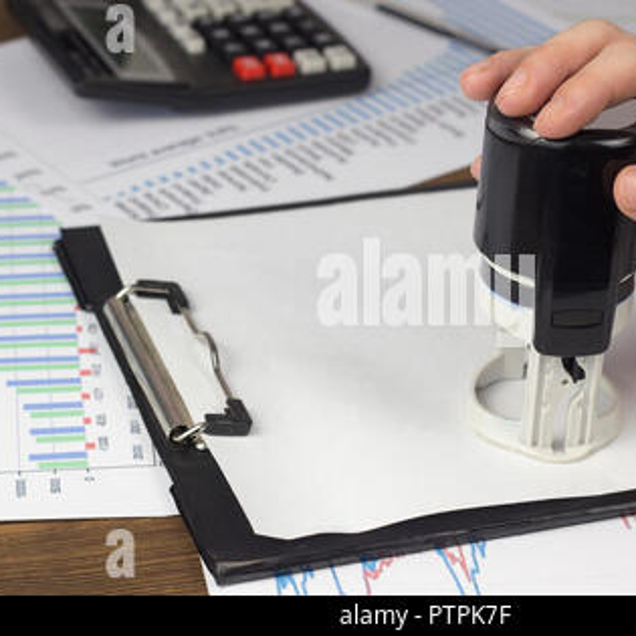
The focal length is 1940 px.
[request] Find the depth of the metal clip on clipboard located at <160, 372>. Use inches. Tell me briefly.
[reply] 33.5 in from the camera.
